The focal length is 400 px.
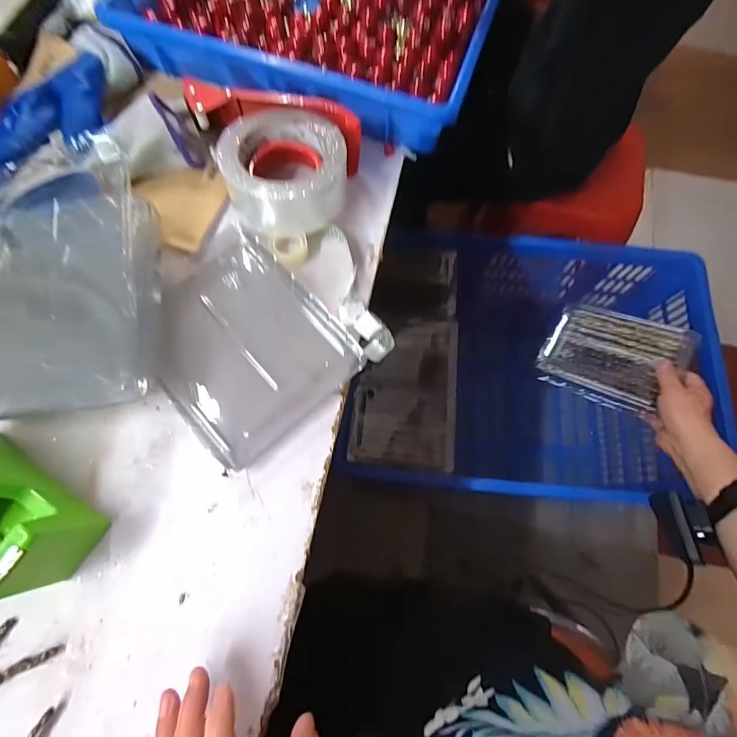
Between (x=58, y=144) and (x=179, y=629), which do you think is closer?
(x=179, y=629)

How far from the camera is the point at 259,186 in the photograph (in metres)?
0.354

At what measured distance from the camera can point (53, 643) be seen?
0.292 metres

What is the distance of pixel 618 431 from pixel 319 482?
34.97 inches

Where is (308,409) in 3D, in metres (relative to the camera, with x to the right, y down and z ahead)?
(-0.052, 0.035, 0.340)

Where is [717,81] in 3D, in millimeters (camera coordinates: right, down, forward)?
(1225, -1007, 1387)

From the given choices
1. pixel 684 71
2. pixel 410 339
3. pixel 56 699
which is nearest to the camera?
pixel 56 699

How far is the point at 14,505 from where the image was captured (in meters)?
0.285

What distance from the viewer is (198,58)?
0.397m

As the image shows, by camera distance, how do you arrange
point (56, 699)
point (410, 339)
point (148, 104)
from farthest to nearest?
point (410, 339), point (148, 104), point (56, 699)

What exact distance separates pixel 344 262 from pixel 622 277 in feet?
2.294

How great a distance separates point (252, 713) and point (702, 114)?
2.135m

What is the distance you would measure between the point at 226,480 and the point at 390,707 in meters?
0.564

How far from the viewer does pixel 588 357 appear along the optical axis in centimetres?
59.4

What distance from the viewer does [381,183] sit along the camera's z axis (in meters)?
0.408

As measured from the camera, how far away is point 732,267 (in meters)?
1.432

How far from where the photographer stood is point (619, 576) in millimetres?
928

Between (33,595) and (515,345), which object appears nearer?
(33,595)

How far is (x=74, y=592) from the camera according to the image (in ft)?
0.985

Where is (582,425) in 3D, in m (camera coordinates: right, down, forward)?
(0.564, 0.149, 1.043)

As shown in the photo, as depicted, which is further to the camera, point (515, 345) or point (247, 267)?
point (515, 345)

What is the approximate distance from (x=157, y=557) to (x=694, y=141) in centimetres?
212.8

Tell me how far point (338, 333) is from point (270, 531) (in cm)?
17.3
